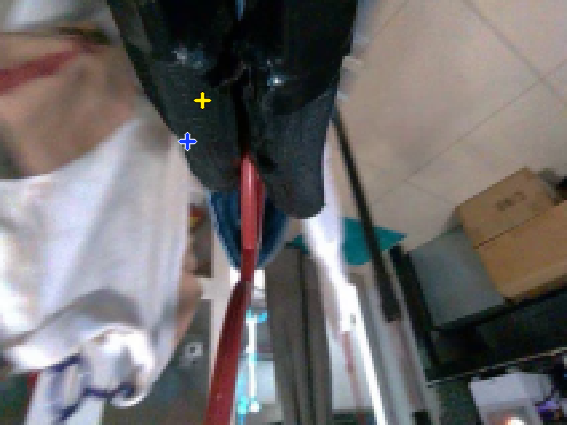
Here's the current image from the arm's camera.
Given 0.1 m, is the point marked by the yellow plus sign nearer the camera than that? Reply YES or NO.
YES
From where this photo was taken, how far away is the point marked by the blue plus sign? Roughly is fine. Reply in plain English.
About 0.07 m.
